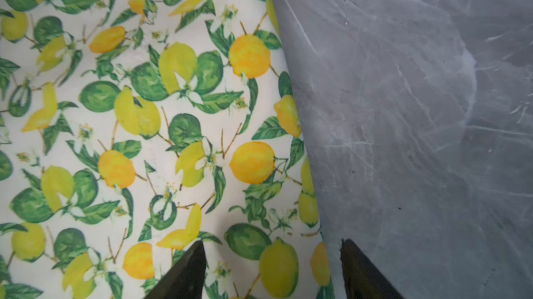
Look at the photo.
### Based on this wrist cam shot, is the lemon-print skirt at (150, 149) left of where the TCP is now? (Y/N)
Y

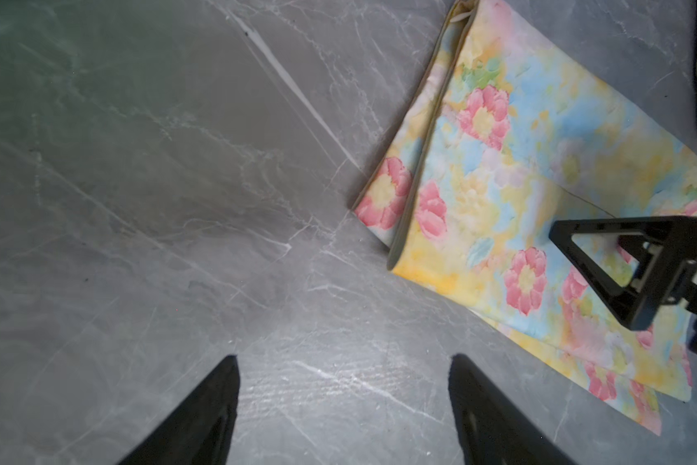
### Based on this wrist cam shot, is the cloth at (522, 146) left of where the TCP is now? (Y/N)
N

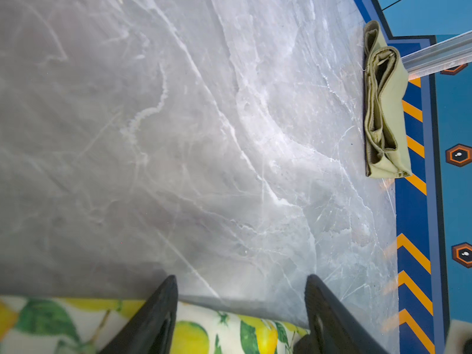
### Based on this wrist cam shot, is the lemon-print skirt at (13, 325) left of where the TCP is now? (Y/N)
Y

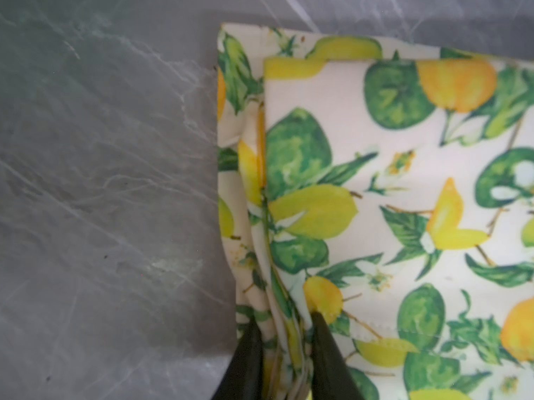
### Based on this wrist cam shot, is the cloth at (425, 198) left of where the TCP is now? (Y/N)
N

